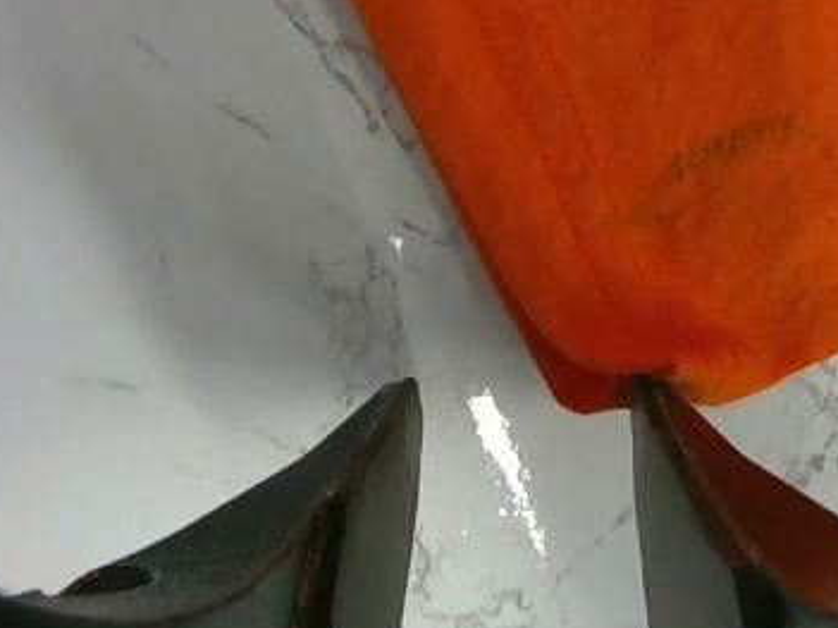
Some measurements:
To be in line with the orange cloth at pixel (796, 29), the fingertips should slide 4 centimetres to the right.
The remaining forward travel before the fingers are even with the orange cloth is 3 centimetres.
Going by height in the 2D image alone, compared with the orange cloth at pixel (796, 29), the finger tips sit lower.
